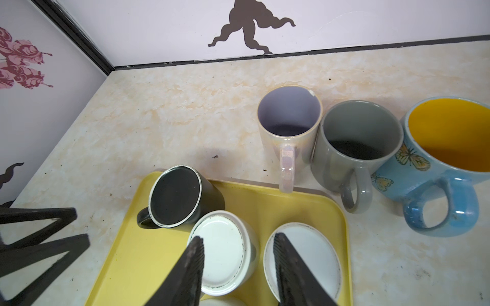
A bar sliding in from the left side of the image would reach which one last, the grey mug at pixel 359,138 or the black mug at pixel 184,196?
(A) the black mug
(B) the grey mug
B
If one person said the grey mug at pixel 359,138 is left of the black mug at pixel 184,196 and another said the black mug at pixel 184,196 is left of the grey mug at pixel 359,138, which claim would be right, the second claim or the first claim?
(A) the second claim
(B) the first claim
A
If the camera moved only as far as the blue mug at pixel 439,163 is away, would it still fall short of the grey mug at pixel 359,138?
(A) no
(B) yes
B
Viewed in portrait after a clockwise quarter-turn, does the blue mug at pixel 439,163 lie toward the bottom or top?
(A) top
(B) bottom
B
